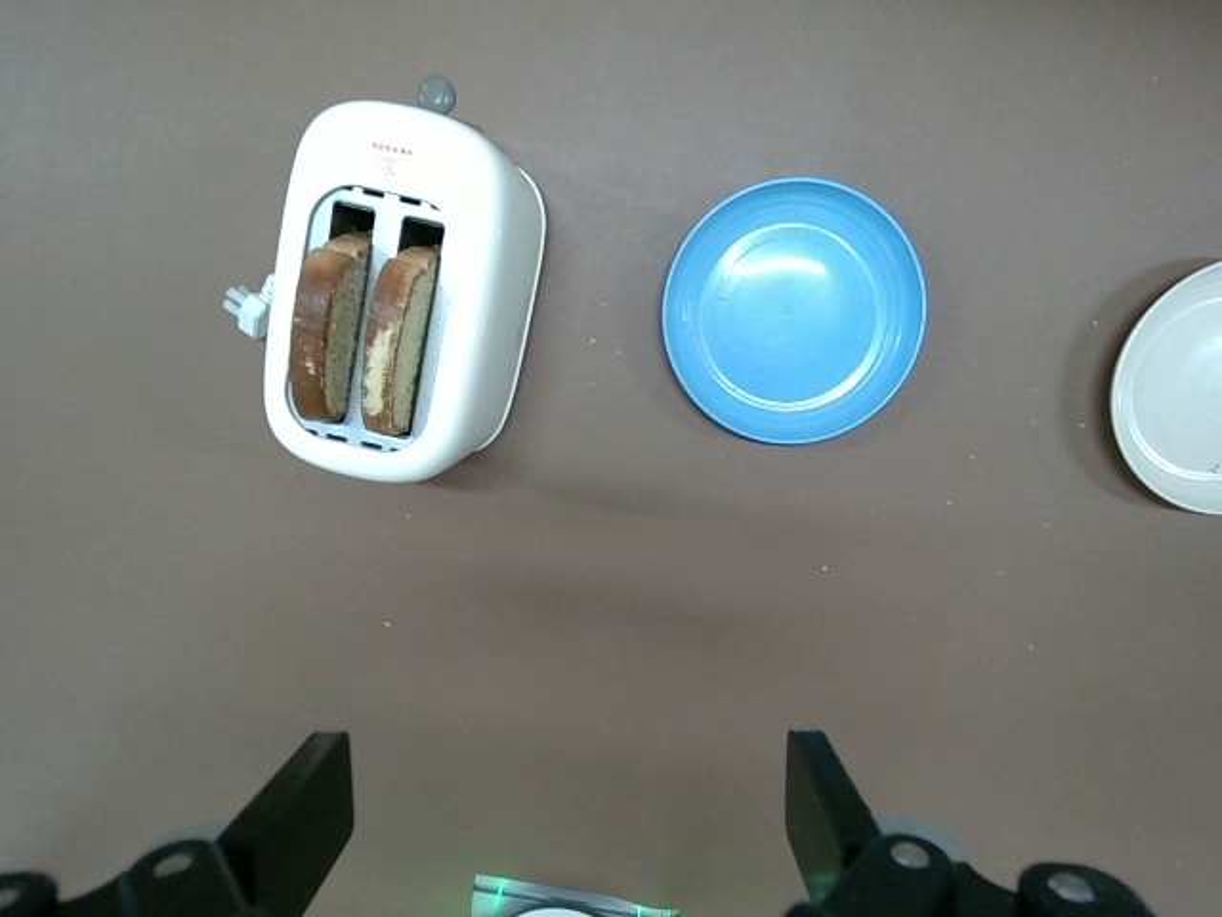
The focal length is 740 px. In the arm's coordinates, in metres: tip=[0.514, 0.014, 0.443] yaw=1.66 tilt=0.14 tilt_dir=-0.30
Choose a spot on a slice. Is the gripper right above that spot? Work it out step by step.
Slice: at (329, 287)
Where the gripper would land: (634, 421)
Error right in the image ≈ -0.155 m
Error up in the image ≈ 0.106 m
Image right, in the arm's axes = (cos(yaw), sin(yaw)) = (cos(1.66), sin(1.66)) = (-0.089, 0.996)
Image up, in the arm's axes = (-sin(yaw), cos(yaw)) = (-0.996, -0.089)
Move = error right * image right + error up * image up = -0.155 * (-0.089, 0.996) + 0.106 * (-0.996, -0.089) = (-0.092, -0.164) m
Goal = tip + move = (0.514, 0.014) + (-0.092, -0.164) = (0.422, -0.150) m
Length of the move = sqrt((-0.092)^2 + (-0.164)^2) = 0.188 m
Lined up (within 0.02 m)? 0.188 >= 0.02, so no
